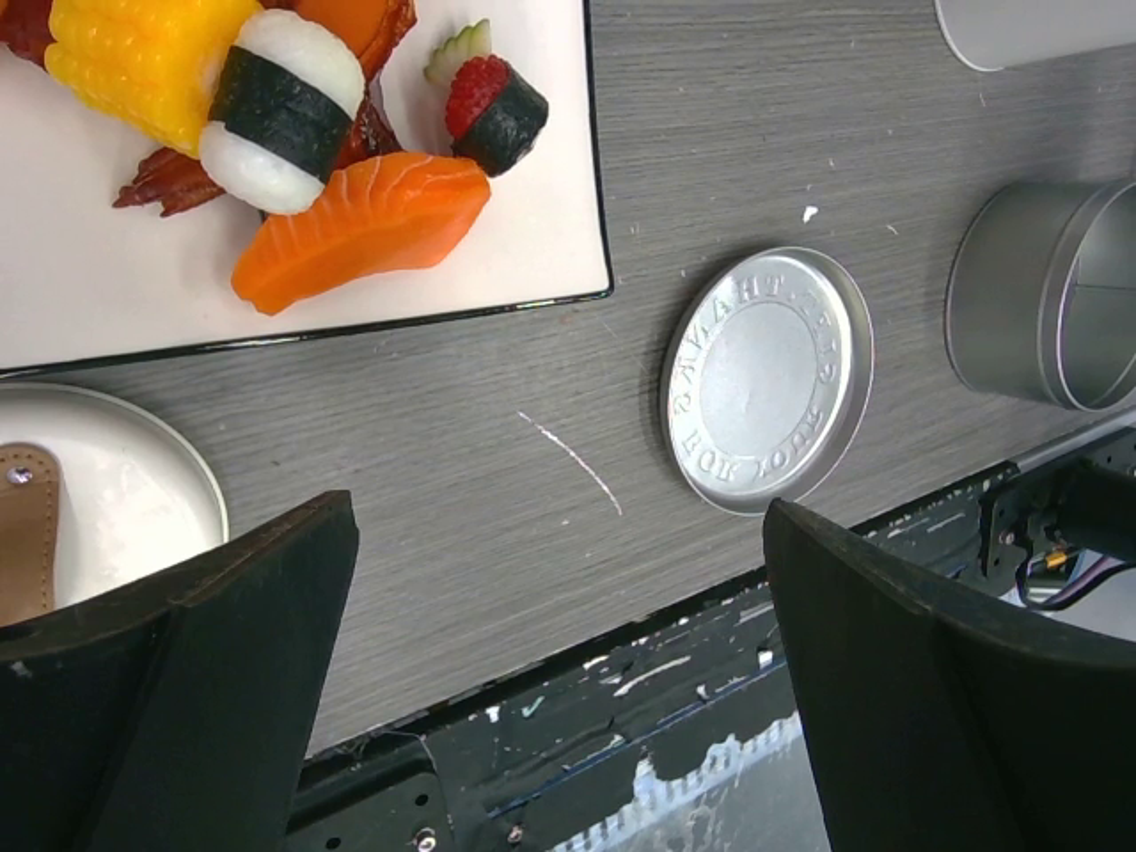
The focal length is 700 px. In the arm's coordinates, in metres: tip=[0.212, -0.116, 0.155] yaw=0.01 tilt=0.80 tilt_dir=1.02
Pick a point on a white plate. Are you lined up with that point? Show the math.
White plate: at (100, 283)
Where the gripper would land, going straight down: (386, 397)
Gap right in the picture ≈ -0.088 m
Gap up in the picture ≈ 0.045 m
Picture right, in the arm's axes = (cos(yaw), sin(yaw)) = (cos(0.01), sin(0.01)) = (1.000, 0.010)
Picture up, in the arm's axes = (-sin(yaw), cos(yaw)) = (-0.010, 1.000)
Move = gap right · picture right + gap up · picture up = -0.088 · (1.000, 0.010) + 0.045 · (-0.010, 1.000) = (-0.088, 0.044) m
Goal = tip + move = (0.212, -0.116) + (-0.088, 0.044) = (0.124, -0.072) m
Length of the move = √((-0.088)² + 0.044²) = 0.098 m
Lined up (within 0.02 m)? 0.098 ≥ 0.02, so no
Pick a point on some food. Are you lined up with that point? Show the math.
Food: at (396, 212)
Where the gripper would land, going straight down: (386, 397)
Gap right in the picture ≈ -0.007 m
Gap up in the picture ≈ 0.066 m
Picture right, in the arm's axes = (cos(yaw), sin(yaw)) = (cos(0.01), sin(0.01)) = (1.000, 0.010)
Picture up, in the arm's axes = (-sin(yaw), cos(yaw)) = (-0.010, 1.000)
Move = gap right · picture right + gap up · picture up = -0.007 · (1.000, 0.010) + 0.066 · (-0.010, 1.000) = (-0.008, 0.066) m
Goal = tip + move = (0.212, -0.116) + (-0.008, 0.066) = (0.204, -0.050) m
Length of the move = √((-0.008)² + 0.066²) = 0.066 m
Lined up (within 0.02 m)? 0.066 ≥ 0.02, so no
